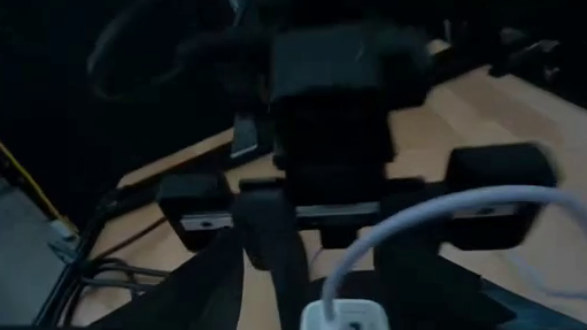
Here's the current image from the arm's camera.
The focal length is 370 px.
Q: distance from camera to the spot at pixel (228,240), in mm? A rough figure will do.
A: 93mm
Q: ok so the spot at pixel (16,268) and the spot at pixel (84,169), which one is further away from the camera in this shot
A: The spot at pixel (16,268)
Q: Which of these is closer to the viewer: the spot at pixel (511,304) or the spot at pixel (118,201)?
A: The spot at pixel (511,304)
